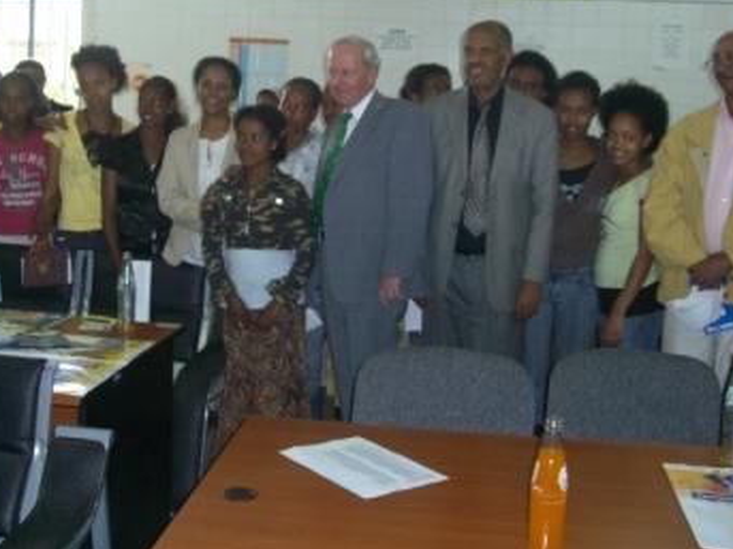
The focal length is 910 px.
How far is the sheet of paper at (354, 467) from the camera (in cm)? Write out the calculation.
Edge pixels: (280, 451), (447, 477)
Physical span ~ 33.9 cm
Apparent span = sqrt((447 - 280)**2 + (477 - 451)**2) = 169 px
Distance = focal length * physical span / apparent span = 910 * 33.9 / 169 = 182.5 cm
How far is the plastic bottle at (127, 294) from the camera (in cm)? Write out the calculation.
Edge pixels: (127, 253), (124, 334)
Physical span ~ 24.4 cm
Apparent span = sqrt((127 - 124)**2 + (334 - 253)**2) = 81 px
Distance = focal length * physical span / apparent span = 910 * 24.4 / 81 = 274.1 cm
